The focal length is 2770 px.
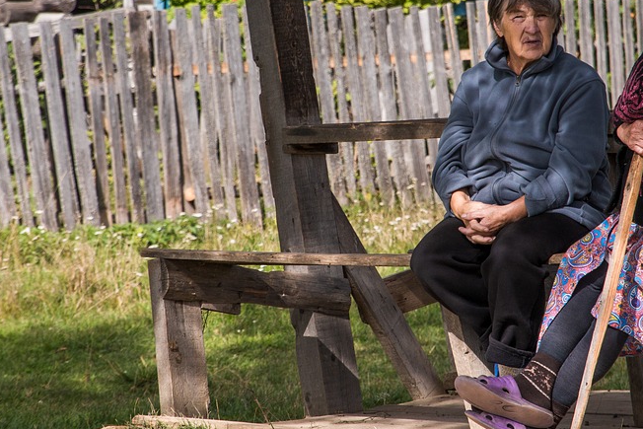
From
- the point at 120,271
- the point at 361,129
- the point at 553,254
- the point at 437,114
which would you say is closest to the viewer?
the point at 553,254

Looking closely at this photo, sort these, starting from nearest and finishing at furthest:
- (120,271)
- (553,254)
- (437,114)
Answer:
(553,254) < (120,271) < (437,114)

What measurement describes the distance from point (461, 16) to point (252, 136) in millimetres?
2697

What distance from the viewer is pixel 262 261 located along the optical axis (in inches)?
411

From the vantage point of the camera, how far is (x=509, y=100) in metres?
9.64

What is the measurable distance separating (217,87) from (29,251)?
7.64 feet

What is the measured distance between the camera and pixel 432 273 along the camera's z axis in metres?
9.53

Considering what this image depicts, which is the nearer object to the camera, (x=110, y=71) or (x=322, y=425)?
(x=322, y=425)

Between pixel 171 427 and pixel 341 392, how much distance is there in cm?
108

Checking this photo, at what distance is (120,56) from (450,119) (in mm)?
8903

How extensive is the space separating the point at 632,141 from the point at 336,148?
10.5 ft

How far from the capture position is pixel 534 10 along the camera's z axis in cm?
952

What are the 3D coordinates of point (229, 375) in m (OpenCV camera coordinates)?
(-0.45, 0.78, 13.47)

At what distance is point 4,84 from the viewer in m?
18.4

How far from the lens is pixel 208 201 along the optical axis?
1937cm

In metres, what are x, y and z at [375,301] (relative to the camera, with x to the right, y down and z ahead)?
(0.22, 0.35, 11.21)

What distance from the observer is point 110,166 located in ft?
62.9

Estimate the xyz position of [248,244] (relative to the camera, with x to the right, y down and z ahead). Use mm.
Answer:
(-471, 189, 17760)

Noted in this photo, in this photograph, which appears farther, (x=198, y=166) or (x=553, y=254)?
(x=198, y=166)

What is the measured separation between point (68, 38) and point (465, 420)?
8565 millimetres

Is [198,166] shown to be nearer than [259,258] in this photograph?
No

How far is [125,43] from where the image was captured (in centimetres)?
1888

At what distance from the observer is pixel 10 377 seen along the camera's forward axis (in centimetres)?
1333
